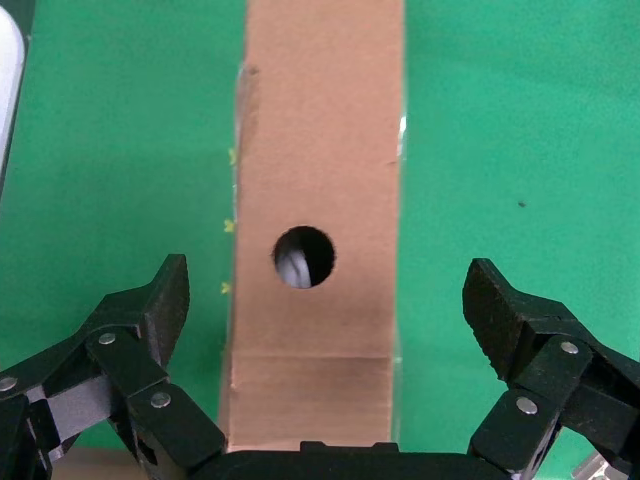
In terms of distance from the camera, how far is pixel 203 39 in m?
0.362

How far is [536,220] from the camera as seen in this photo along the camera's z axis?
392 mm

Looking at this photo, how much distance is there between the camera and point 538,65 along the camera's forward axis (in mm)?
399

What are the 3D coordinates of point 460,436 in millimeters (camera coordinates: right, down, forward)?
(122, 171, 380)

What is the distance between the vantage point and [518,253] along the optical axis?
0.389 meters

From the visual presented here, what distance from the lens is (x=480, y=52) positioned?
0.393 meters

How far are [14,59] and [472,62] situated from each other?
39.1 centimetres

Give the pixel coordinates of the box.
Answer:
(316, 200)

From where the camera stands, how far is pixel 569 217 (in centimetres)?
39.6

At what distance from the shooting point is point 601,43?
1.336 feet

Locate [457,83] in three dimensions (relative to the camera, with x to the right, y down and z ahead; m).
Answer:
(0.121, -0.138, 0.390)

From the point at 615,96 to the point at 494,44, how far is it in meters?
0.123

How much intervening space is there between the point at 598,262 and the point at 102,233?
0.431m

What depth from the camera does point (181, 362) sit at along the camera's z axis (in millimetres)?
351

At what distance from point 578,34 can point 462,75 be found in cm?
11.7
